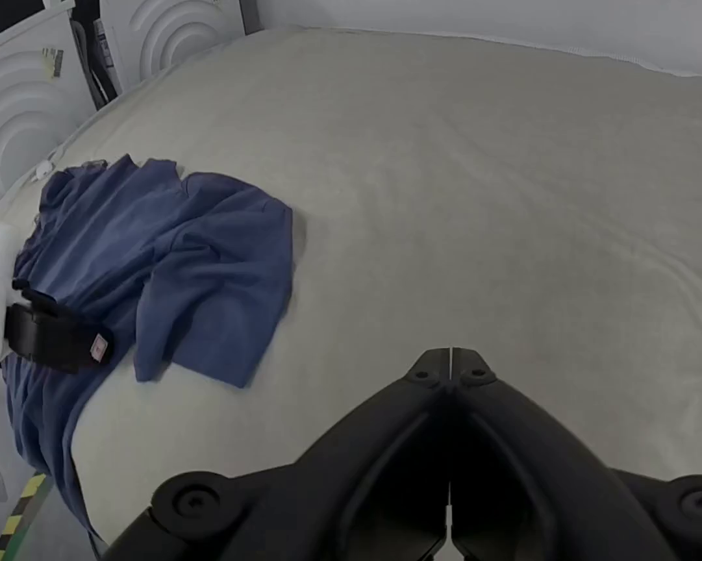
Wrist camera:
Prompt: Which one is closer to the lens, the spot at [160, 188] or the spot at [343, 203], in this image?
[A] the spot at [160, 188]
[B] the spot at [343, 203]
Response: [B] the spot at [343, 203]

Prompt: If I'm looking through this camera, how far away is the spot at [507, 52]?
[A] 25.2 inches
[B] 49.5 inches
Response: [A] 25.2 inches

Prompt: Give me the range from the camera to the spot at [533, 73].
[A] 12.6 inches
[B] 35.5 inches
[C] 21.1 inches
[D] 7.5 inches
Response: [C] 21.1 inches

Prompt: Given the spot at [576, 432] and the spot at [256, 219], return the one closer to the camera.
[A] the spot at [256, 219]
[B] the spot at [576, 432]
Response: [B] the spot at [576, 432]

